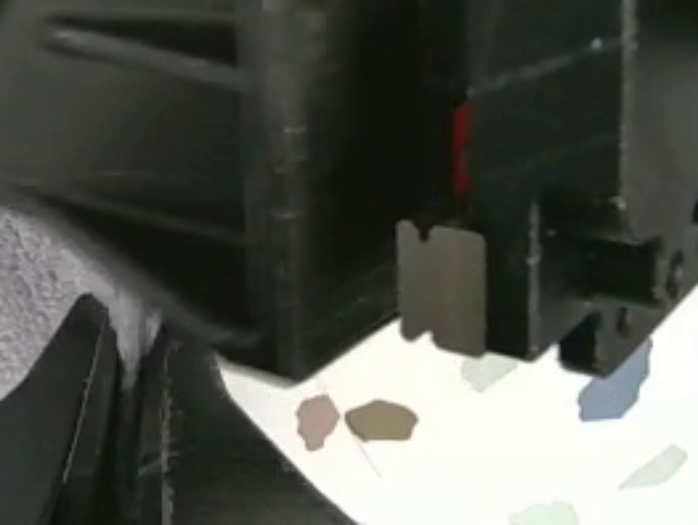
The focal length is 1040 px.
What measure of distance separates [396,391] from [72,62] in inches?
4.21

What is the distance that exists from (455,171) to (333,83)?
0.50 inches

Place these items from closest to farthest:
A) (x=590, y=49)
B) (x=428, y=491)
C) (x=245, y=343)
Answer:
(x=590, y=49) < (x=245, y=343) < (x=428, y=491)

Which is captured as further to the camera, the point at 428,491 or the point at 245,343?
the point at 428,491

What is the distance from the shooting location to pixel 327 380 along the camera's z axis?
0.196 metres

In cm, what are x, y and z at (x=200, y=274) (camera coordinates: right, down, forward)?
(-1.4, 0.1, 9.8)

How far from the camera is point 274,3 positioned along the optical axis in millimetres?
74

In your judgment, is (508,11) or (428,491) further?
(428,491)

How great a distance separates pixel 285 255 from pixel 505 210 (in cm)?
1.9

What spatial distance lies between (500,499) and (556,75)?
0.160 meters

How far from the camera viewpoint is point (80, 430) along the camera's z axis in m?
0.096

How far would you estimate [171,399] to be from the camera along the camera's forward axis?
0.105 m

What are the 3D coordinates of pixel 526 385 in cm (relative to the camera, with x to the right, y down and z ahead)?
(3.3, 2.3, 20.9)

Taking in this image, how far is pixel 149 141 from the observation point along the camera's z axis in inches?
4.31

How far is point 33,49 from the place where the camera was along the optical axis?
0.116 metres

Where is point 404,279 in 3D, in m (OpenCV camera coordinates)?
(0.004, 0.001, 0.077)

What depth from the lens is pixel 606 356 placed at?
3.37 inches

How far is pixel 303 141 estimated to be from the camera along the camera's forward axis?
3.12 inches

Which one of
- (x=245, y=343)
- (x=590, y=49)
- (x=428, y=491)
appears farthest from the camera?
(x=428, y=491)

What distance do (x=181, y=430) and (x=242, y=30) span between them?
1.54 inches

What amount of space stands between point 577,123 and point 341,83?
2.2 cm

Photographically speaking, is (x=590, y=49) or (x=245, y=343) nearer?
(x=590, y=49)

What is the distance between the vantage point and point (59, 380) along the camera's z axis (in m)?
0.108
